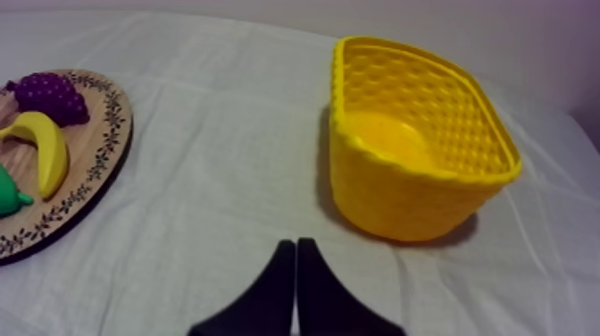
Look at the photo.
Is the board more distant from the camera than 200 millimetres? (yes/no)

Yes.

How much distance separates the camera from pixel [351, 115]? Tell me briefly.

I'd say 428 millimetres.

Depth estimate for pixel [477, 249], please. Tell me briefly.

322 millimetres, roughly.

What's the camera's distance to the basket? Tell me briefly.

Close to 252 millimetres.

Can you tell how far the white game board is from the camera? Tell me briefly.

This image doesn't seem to have a white game board in it.

